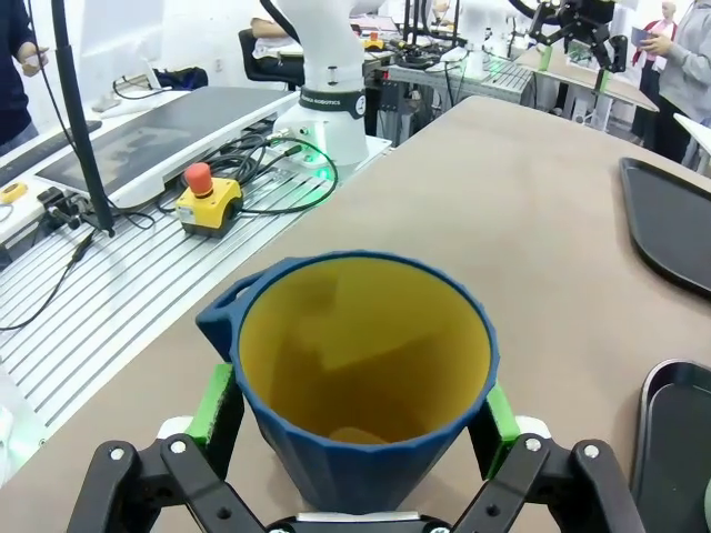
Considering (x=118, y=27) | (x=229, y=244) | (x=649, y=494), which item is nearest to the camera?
(x=649, y=494)

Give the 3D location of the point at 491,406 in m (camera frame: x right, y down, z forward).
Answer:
(0.039, 0.037, 0.107)

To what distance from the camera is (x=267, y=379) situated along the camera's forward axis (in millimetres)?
130

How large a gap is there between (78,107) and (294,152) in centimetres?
41.4

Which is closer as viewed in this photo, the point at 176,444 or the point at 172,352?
the point at 176,444

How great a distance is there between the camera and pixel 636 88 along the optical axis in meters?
1.412

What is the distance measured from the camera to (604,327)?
0.278m

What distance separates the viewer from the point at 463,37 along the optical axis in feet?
4.956

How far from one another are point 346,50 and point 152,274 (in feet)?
1.584

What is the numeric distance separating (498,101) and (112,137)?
87.4 cm

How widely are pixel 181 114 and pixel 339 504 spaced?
98.8 centimetres

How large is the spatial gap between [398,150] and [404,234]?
0.198 meters

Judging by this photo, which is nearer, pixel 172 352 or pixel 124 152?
pixel 172 352

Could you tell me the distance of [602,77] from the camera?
1.457 ft

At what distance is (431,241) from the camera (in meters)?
0.355

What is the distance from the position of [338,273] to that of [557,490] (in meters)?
0.100

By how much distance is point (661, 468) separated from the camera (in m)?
0.179

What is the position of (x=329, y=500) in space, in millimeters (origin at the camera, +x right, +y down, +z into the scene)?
(-9, 77, 125)

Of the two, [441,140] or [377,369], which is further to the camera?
[441,140]

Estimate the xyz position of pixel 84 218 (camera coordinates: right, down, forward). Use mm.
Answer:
(-451, -98, 555)

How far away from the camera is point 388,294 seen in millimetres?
141

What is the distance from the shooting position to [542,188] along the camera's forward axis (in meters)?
0.452

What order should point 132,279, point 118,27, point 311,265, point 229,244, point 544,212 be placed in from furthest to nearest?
point 118,27 → point 229,244 → point 132,279 → point 544,212 → point 311,265
